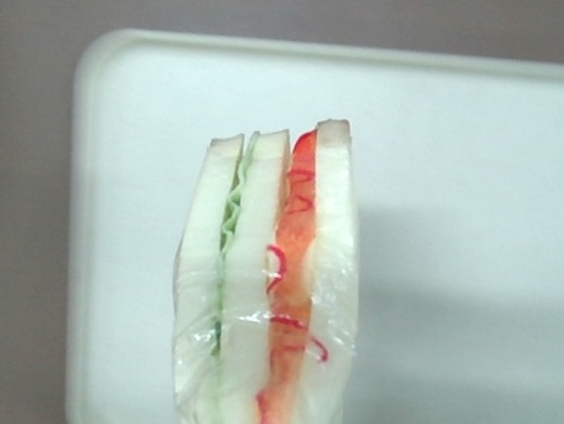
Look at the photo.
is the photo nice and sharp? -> no, it's rather soft and a bit blurry.
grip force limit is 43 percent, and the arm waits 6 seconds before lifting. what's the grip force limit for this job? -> the grip force limit is 43 percent.
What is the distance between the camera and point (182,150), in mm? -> 345
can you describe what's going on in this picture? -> a layered sandwich in clear plastic wrap is in front of a pale, whitish tray or board. it has three slices of white bread, with a green filling in one gap and a reddish-orange filling in the other. the surface around the tray is a plain greyish brown.
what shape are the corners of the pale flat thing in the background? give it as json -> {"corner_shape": "rounded"}
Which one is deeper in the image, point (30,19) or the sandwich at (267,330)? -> point (30,19)
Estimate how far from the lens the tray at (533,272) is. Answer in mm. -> 329
